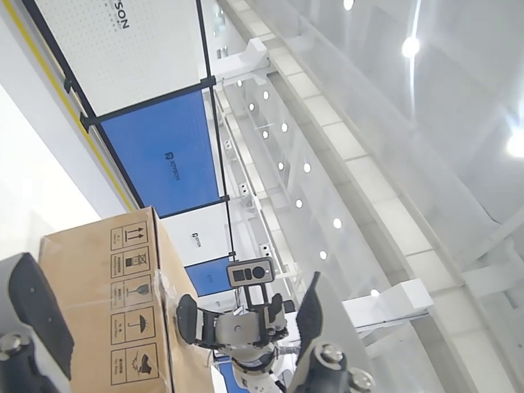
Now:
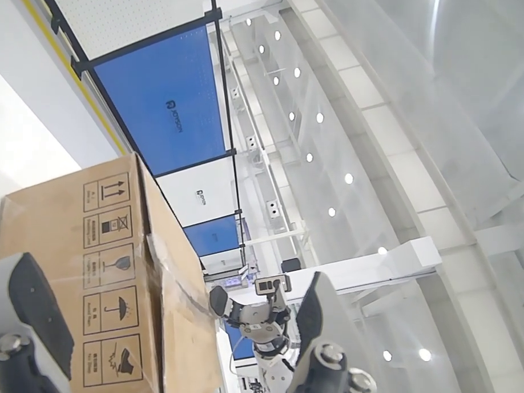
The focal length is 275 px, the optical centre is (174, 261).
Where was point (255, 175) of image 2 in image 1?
[248, 219]
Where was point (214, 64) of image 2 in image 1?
[208, 119]
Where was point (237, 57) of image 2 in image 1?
[229, 114]
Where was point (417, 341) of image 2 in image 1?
[417, 385]
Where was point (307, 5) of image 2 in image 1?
[292, 69]
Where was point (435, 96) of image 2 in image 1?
[414, 147]
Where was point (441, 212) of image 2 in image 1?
[428, 255]
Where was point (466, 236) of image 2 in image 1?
[454, 278]
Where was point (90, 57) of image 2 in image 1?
[97, 114]
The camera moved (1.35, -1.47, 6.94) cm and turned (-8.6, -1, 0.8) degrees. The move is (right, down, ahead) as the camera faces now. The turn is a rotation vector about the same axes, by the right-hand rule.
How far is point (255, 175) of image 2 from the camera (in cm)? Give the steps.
Same point in image 1: (248, 219)
Lens distortion: small
Without the rotation = (248, 219) rotated by (8.6, 1, -0.8) degrees = (255, 174)
Disparity in y = 174 − 175 = -1 px, too small to triangulate
Estimated depth ≈ 699.0 cm
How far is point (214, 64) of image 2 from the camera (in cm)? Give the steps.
Same point in image 1: (208, 119)
Lens distortion: small
Without the rotation = (208, 119) rotated by (8.6, 1, -0.8) degrees = (214, 61)
Disparity in y = 61 − 64 = -3 px, too small to triangulate
Estimated depth ≈ 232.1 cm
